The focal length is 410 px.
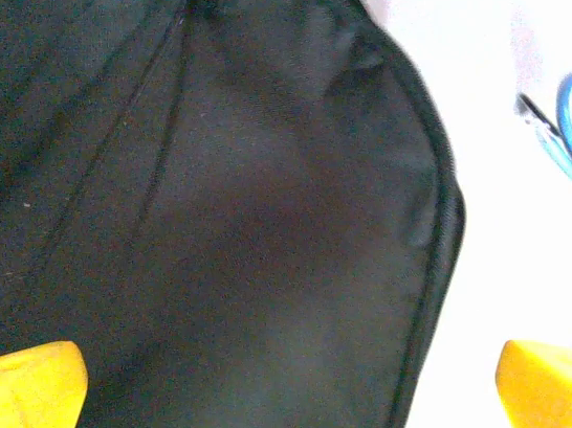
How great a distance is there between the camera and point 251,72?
19.8 cm

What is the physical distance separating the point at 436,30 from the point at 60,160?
0.294 m

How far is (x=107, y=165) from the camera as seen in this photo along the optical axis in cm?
17.3

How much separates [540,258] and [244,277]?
261mm

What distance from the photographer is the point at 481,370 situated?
0.288m

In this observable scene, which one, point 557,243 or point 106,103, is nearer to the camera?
point 106,103

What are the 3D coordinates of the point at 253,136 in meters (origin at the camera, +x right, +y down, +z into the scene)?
(-0.016, -0.037, 0.196)

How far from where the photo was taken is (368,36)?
0.689 feet

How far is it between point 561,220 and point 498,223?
7.0 centimetres

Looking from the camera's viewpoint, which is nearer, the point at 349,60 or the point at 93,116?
the point at 93,116

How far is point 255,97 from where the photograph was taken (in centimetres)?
19.8

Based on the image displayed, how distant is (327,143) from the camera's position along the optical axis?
0.675ft

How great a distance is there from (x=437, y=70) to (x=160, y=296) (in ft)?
0.884

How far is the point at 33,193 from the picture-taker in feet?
0.530

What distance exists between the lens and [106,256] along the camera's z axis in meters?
0.168

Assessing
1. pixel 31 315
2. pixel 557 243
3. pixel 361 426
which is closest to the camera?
pixel 31 315

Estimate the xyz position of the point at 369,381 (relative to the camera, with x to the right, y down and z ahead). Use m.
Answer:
(0.039, 0.078, 0.192)
